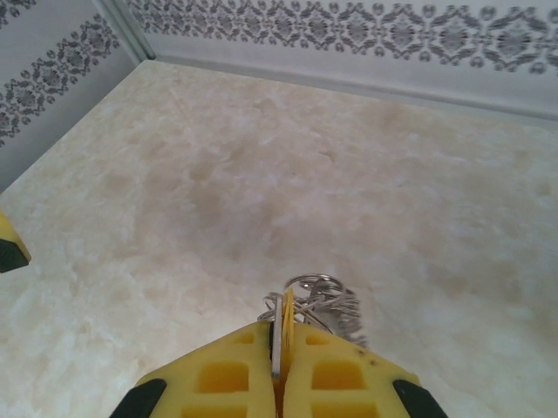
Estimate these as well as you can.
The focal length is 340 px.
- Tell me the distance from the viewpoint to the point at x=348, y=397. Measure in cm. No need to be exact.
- 6cm
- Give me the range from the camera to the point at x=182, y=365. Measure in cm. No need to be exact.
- 7cm
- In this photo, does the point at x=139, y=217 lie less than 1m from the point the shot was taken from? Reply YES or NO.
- YES
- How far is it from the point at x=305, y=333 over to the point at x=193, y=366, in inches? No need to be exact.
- 1in
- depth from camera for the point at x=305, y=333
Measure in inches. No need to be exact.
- 3in
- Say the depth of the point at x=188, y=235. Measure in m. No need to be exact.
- 0.42m
